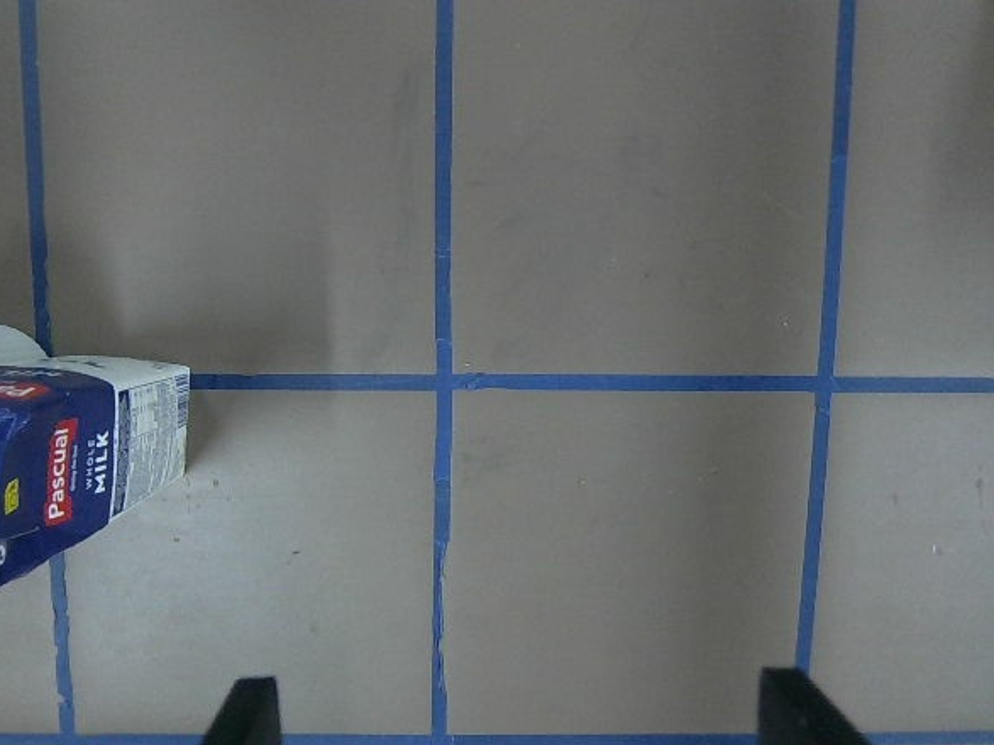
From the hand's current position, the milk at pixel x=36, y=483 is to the left.
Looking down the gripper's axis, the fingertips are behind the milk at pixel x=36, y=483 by 16.1 centimeters.
